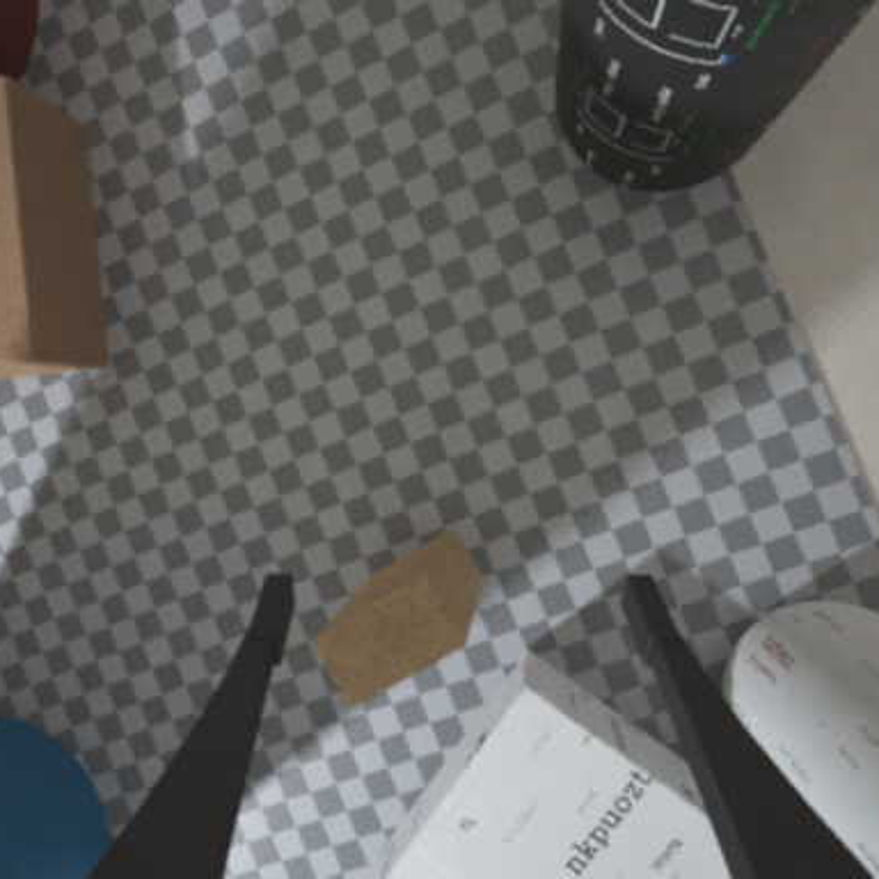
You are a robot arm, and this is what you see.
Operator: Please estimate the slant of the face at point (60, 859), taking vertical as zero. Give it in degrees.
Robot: 4°.
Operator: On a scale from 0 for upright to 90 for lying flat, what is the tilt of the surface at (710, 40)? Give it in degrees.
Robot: 0°.
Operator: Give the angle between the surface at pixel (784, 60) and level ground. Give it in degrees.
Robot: 90°.
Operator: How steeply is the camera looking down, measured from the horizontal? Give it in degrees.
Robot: 82°.
